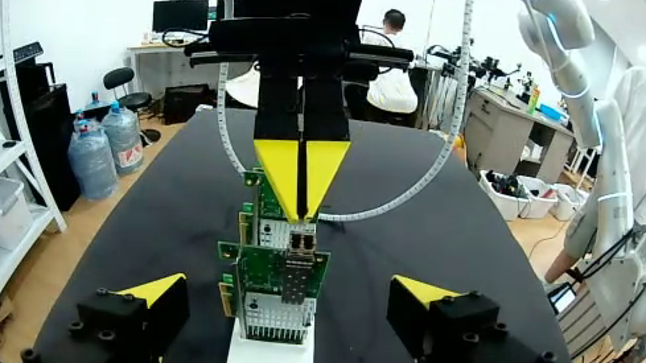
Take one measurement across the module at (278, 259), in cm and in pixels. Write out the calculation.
True size ≈ 6.6 cm
Opposite edges: (218, 244), (324, 272)
Apparent size = √((324 − 218)² + (272 − 244)²) = 110 px
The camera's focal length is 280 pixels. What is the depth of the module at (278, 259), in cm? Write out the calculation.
Distance from the camera = focal length × true size ÷ apparent size = 280 × 6.6 ÷ 110 = 16.8 cm
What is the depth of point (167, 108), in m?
2.459
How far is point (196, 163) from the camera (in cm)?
49.8
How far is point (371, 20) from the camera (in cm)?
248.3
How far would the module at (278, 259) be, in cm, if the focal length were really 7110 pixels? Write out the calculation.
Distance from the camera = focal length × true size ÷ apparent size = 7110 × 6.6 ÷ 110 = 426.6 cm
